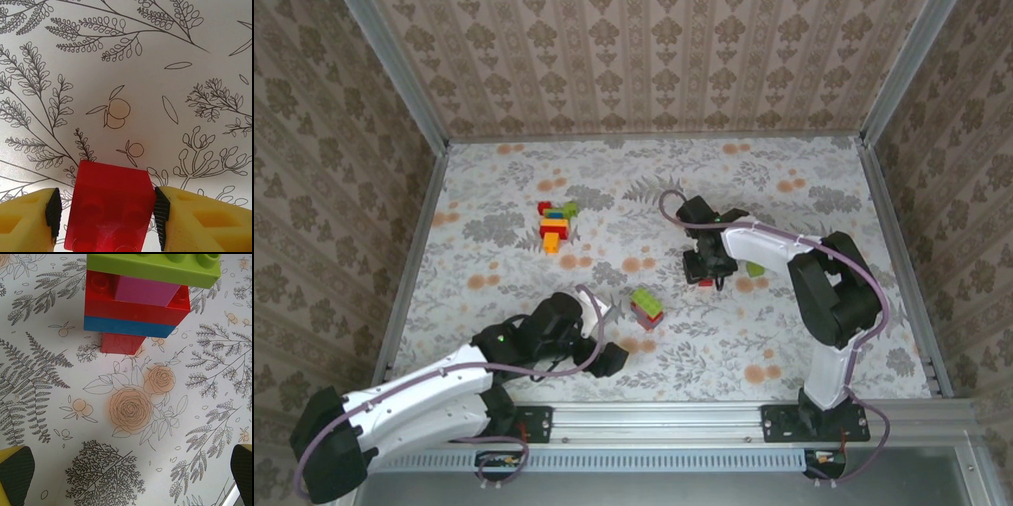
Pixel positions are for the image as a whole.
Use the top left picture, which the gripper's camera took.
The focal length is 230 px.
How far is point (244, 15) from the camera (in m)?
0.088
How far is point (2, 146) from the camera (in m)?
0.101
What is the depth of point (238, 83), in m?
0.095
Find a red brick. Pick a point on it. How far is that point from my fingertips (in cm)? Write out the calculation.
Where the fingertips would meet: pixel (108, 198), depth ≈ 9.3 cm
Red brick: pixel (109, 204), depth ≈ 8.4 cm
Ahead = object depth − fingertip depth = 8.4 − 9.3 = -0.9 cm
Right of the fingertips ≈ 0.0 cm
Down from the fingertips ≈ -0.1 cm
Total distance = √(ahead² + right² + down²) = √((-0.9)² + 0.0² + (-0.1)²) = 0.9 cm
